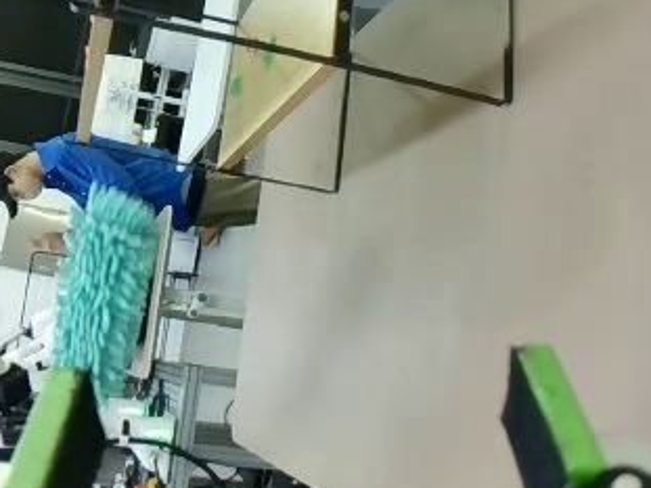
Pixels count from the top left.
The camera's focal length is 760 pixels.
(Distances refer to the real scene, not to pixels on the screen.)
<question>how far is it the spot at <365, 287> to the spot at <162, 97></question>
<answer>Looks like 452.6 centimeters.</answer>
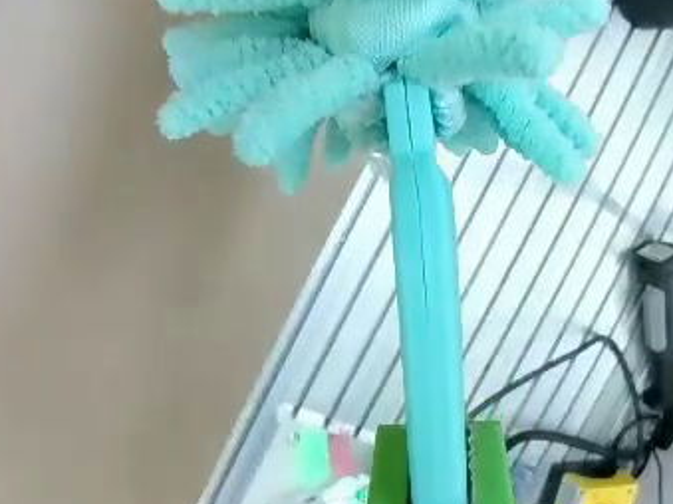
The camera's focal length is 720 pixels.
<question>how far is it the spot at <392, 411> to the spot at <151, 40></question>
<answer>Looks like 37.3 centimeters.</answer>
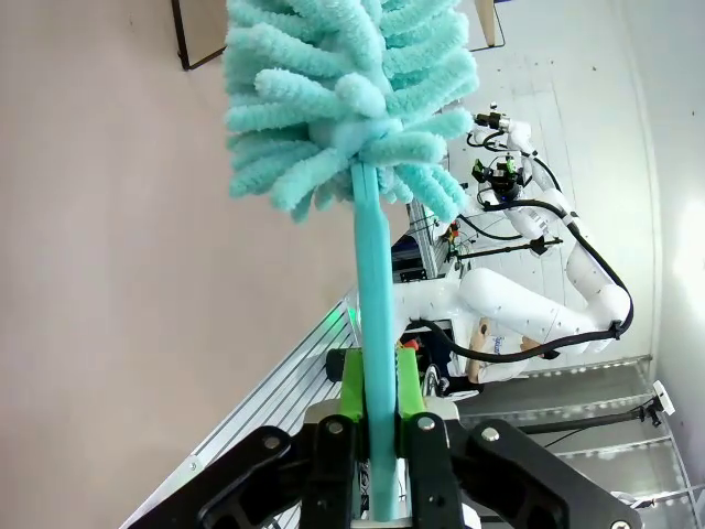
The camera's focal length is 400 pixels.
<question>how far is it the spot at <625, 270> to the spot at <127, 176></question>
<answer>Looks like 405.8 centimeters.</answer>
